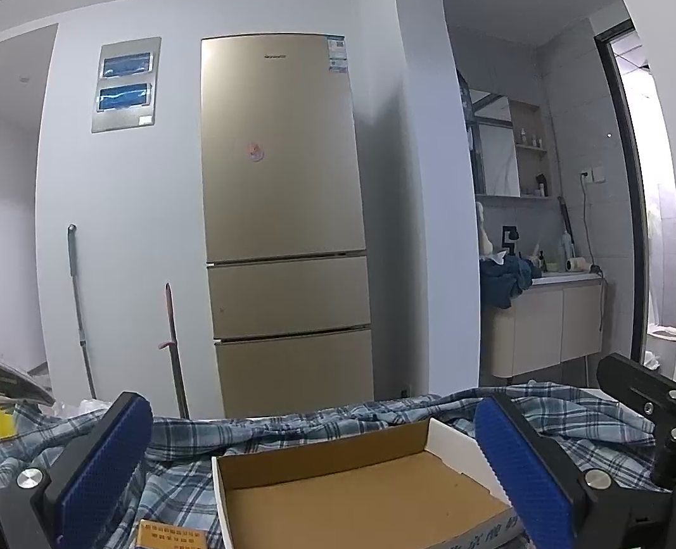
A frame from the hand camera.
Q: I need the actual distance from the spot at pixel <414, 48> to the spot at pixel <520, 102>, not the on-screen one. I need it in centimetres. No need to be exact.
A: About 100 centimetres
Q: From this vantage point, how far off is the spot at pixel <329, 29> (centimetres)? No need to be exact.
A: About 180 centimetres
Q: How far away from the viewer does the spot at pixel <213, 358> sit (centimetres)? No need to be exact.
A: About 168 centimetres
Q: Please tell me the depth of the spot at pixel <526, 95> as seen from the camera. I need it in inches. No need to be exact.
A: About 81 inches
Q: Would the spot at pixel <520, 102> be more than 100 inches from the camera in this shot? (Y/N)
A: N
